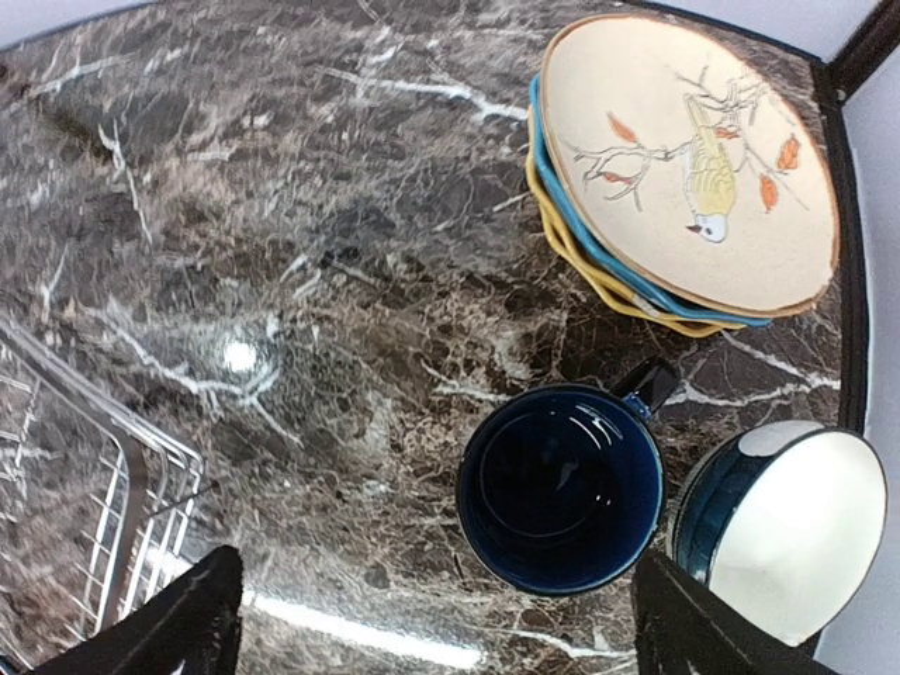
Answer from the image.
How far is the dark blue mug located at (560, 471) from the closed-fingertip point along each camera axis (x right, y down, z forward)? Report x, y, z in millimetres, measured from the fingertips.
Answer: (69, 23, 166)
